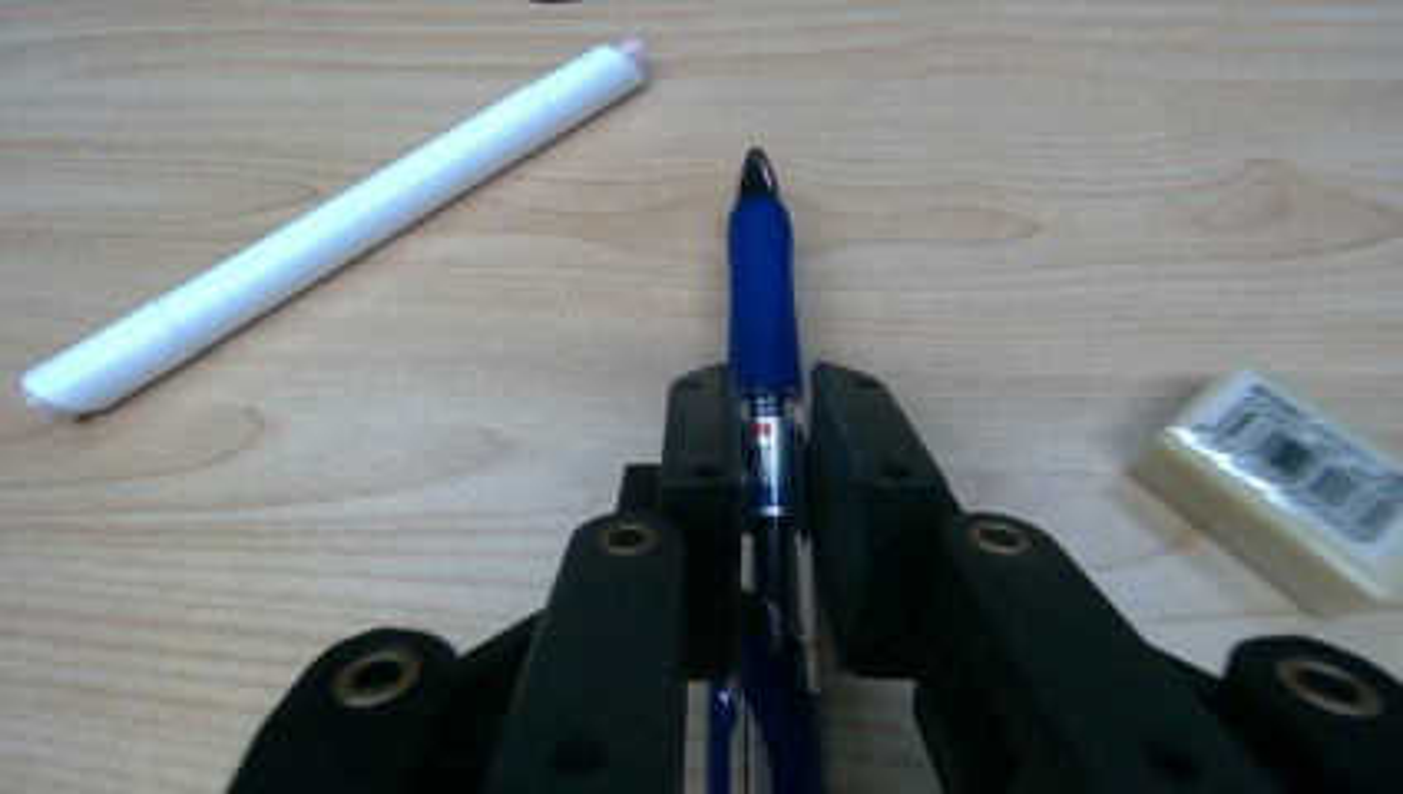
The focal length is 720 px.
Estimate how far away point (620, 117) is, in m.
0.175
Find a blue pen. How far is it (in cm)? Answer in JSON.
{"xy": [759, 263], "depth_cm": 11.9}
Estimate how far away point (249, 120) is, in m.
0.191
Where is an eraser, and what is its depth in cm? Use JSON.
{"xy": [1288, 481], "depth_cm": 9.9}
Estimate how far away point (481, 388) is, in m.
0.137
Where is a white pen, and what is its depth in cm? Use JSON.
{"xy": [339, 216], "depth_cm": 15.2}
